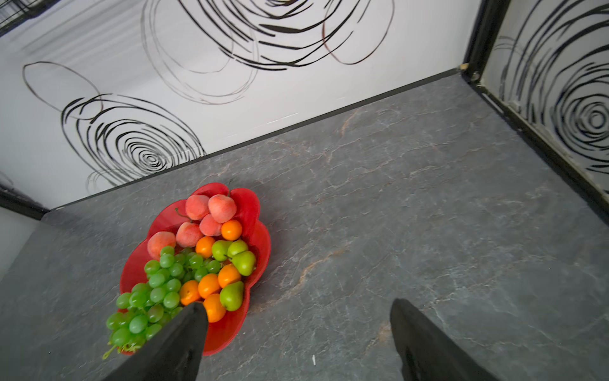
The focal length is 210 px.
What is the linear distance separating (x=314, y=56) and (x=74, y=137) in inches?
23.03

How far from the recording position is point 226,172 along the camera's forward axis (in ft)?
1.529

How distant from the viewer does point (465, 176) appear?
0.985 ft

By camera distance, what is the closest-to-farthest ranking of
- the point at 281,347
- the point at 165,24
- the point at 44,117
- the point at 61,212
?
the point at 281,347, the point at 165,24, the point at 44,117, the point at 61,212

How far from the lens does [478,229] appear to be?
0.860ft

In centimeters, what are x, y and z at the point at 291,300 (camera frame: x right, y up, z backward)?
(-0.8, -14.0, -28.7)

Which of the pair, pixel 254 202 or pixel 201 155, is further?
pixel 201 155

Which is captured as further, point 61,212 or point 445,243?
point 61,212

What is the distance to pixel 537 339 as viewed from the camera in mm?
200

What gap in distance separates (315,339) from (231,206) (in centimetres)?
20.6

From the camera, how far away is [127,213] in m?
0.502

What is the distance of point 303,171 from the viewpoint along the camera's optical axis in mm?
399

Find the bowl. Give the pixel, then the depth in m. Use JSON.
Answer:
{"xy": [251, 204], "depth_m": 0.338}

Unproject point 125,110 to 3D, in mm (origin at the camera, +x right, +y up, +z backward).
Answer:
(-378, 161, -468)

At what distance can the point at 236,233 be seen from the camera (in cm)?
34.7

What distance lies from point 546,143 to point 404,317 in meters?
0.444

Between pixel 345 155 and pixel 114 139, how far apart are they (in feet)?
1.805

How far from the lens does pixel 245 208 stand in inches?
13.62
